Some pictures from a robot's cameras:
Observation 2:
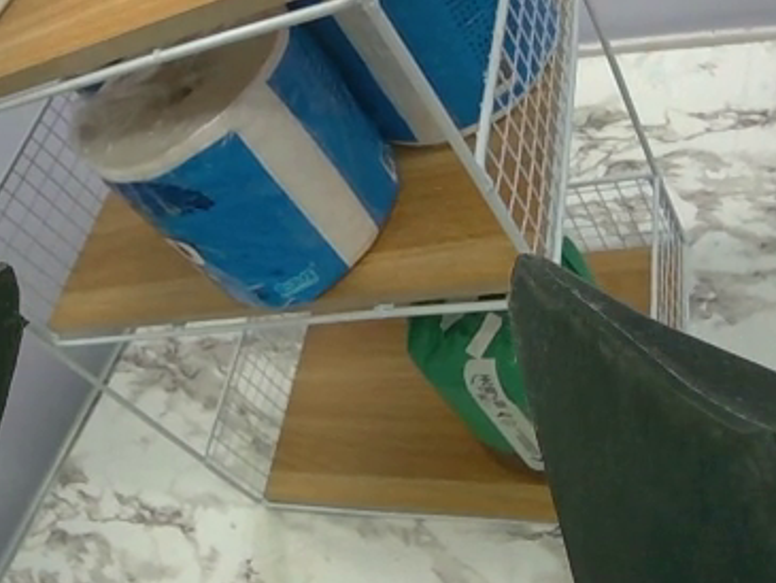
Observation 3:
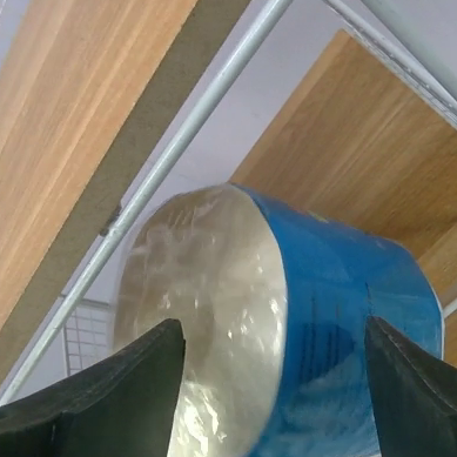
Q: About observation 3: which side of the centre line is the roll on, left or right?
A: right
